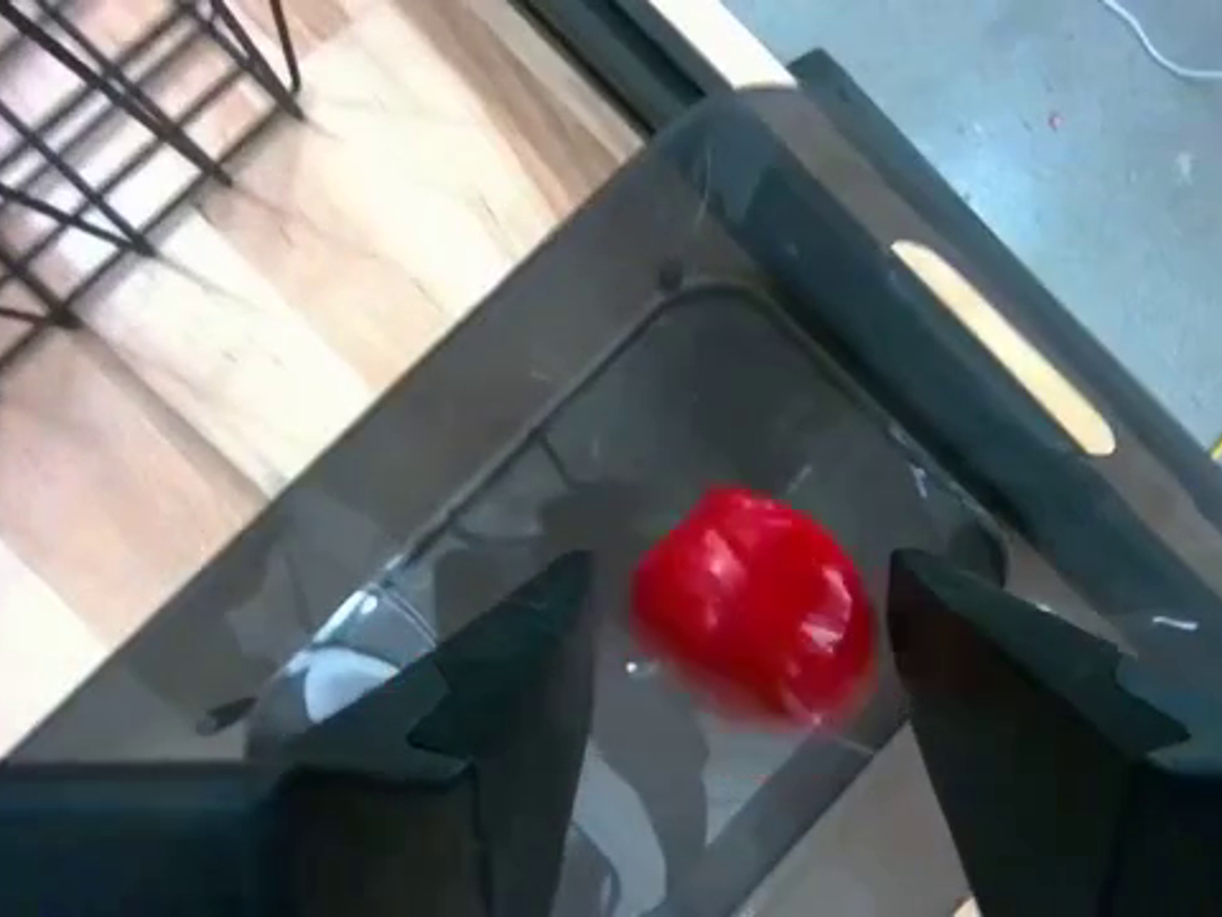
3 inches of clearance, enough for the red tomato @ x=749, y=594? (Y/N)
Y
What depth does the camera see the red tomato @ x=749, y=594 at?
97 millimeters
